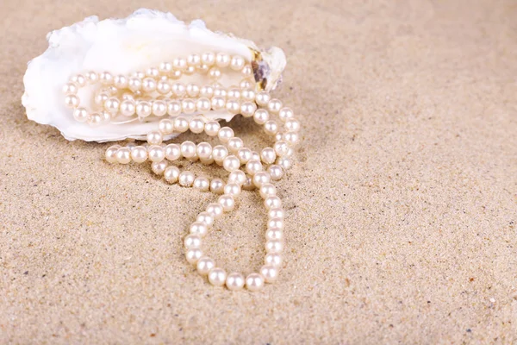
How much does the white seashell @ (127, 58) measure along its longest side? Maybe 0.110 meters.
